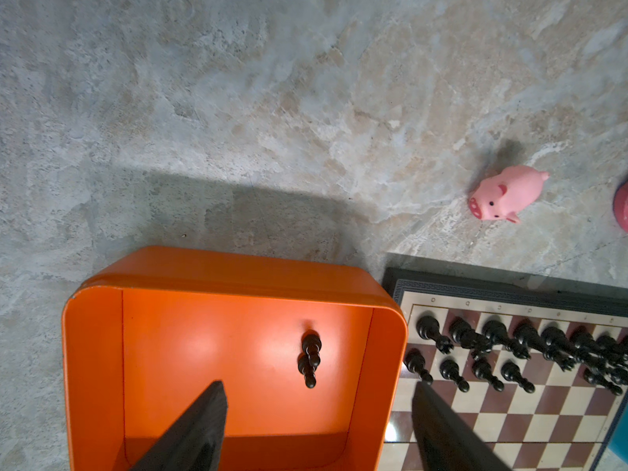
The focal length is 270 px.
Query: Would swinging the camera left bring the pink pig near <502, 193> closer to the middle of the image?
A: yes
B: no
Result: B
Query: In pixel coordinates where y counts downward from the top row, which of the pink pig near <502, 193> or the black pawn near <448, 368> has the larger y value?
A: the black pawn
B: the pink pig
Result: A
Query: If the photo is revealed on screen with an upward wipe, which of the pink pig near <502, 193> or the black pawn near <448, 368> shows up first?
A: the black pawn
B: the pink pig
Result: A
